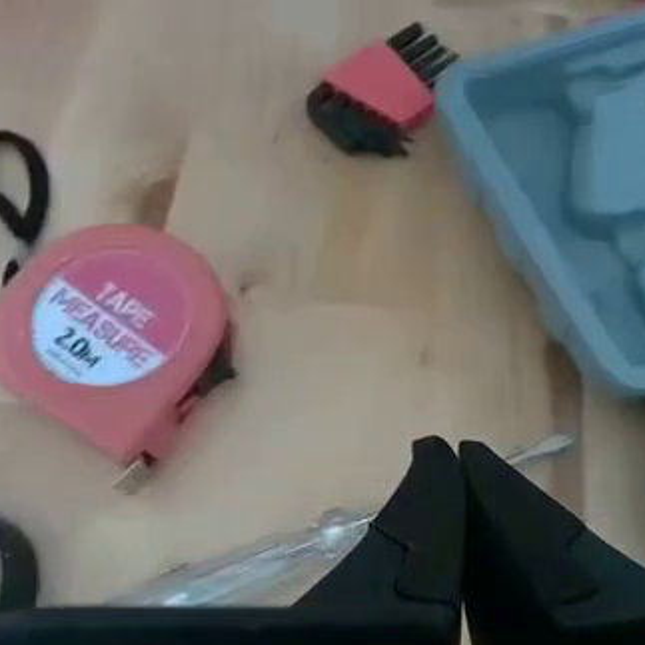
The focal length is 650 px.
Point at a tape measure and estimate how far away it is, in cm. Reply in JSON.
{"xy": [104, 332], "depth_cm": 16.5}
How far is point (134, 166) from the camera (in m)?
0.212
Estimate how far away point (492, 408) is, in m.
0.185
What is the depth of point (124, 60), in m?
0.230
